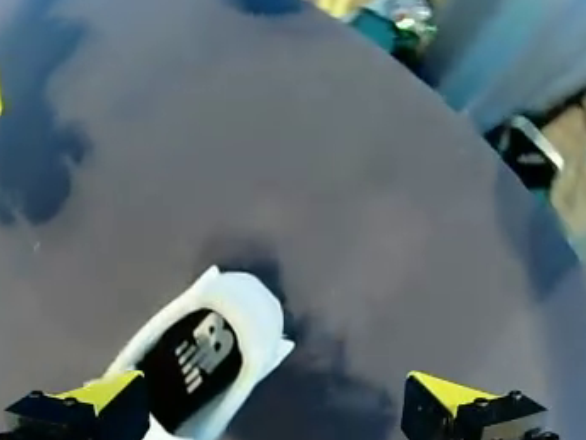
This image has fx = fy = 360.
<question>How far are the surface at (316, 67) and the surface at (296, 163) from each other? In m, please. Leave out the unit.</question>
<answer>0.11</answer>
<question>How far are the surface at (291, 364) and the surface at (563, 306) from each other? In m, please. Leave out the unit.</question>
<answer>0.31</answer>
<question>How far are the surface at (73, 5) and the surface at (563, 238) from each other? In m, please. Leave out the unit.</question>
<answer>0.68</answer>
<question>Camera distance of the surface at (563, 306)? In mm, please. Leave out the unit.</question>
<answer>313</answer>
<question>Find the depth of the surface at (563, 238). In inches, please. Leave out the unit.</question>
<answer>13</answer>
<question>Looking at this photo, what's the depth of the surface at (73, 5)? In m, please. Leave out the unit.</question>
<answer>0.35</answer>
